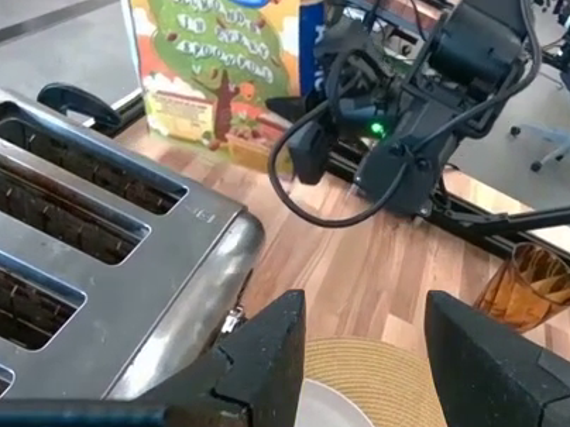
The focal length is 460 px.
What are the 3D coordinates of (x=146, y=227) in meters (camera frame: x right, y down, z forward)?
(-0.082, 0.009, 0.283)

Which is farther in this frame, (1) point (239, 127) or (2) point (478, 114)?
(1) point (239, 127)

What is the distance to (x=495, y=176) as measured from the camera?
2.470 meters

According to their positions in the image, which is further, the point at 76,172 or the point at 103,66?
the point at 103,66

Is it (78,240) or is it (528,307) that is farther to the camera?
(528,307)

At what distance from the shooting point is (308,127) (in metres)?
0.411

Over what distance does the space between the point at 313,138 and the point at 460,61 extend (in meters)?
0.138

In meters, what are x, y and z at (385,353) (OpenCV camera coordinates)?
(0.112, 0.155, 0.491)

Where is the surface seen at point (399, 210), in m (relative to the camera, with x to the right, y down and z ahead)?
(0.097, -0.002, 0.376)

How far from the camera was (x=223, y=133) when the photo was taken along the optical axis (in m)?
0.578

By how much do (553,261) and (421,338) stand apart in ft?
0.626

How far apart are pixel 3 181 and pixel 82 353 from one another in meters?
0.142

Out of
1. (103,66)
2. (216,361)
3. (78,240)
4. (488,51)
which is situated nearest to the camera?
(216,361)

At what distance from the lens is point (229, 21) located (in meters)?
0.460

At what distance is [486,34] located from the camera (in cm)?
34.4

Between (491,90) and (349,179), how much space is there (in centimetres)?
34.5

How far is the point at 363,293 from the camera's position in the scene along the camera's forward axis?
1.788 feet

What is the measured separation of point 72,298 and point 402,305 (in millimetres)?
403

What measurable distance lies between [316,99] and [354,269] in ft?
0.730

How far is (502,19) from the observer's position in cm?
34.9

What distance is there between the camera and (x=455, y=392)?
0.083 m

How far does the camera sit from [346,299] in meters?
0.530

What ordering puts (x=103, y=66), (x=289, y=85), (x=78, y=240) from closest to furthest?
(x=78, y=240) < (x=289, y=85) < (x=103, y=66)
